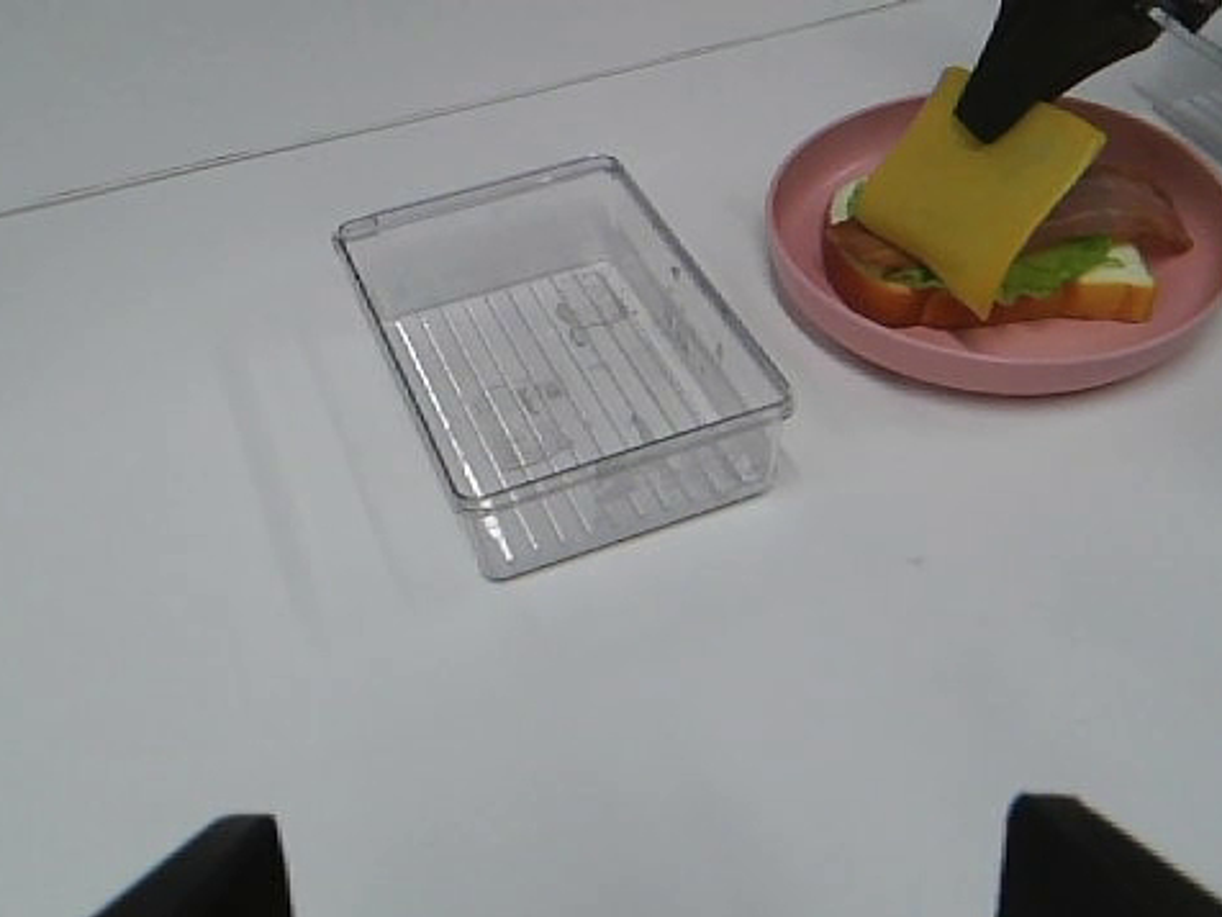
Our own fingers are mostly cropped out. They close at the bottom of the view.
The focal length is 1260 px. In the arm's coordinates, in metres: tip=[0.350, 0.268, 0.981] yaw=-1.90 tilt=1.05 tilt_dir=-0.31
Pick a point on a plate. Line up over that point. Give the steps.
Plate: pixel (1030, 358)
Where the gripper would land: below the image
Gap right in the image ~ 0.161 m
Gap up in the image ~ 0.337 m
Image right, in the arm's axes = (cos(yaw), sin(yaw)) = (cos(-1.90), sin(-1.90)) = (-0.323, -0.946)
Image up, in the arm's axes = (-sin(yaw), cos(yaw)) = (0.946, -0.323)
Move = gap right * image right + gap up * image up = 0.161 * (-0.323, -0.946) + 0.337 * (0.946, -0.323) = (0.267, -0.261) m
Target = tip + move = (0.350, 0.268) + (0.267, -0.261) = (0.617, 0.007) m
Distance to move = sqrt(0.267**2 + (-0.261)**2) = 0.373 m
Already lined up (within 0.02 m)? 0.373 >= 0.02, so no
